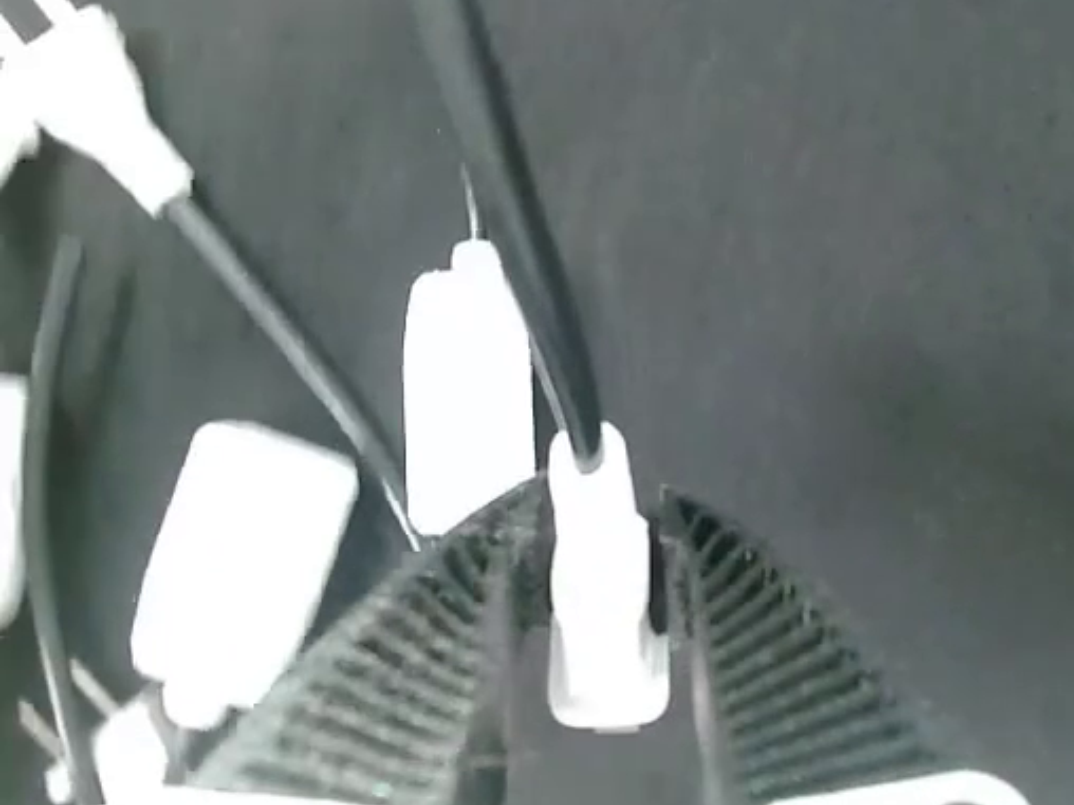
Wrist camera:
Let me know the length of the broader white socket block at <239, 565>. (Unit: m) Around 0.061 m, longest side.
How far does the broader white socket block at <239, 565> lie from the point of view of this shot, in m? 0.187 m or so.
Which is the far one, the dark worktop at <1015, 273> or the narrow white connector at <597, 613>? The dark worktop is farther.
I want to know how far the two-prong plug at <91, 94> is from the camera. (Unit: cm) Roughly 19.9 cm.
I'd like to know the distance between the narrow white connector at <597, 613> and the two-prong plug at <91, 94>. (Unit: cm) ~16.2 cm
